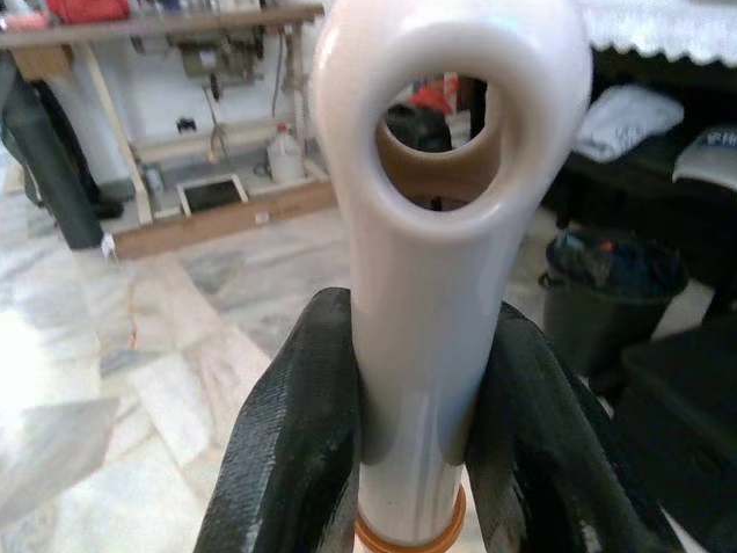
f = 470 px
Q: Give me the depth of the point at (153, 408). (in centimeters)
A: 107.9
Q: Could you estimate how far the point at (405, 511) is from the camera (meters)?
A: 0.088
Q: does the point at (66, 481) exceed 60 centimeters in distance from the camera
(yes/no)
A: yes
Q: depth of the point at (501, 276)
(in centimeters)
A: 6.1
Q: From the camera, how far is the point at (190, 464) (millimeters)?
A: 964
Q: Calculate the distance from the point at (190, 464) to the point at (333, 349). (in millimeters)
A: 1032
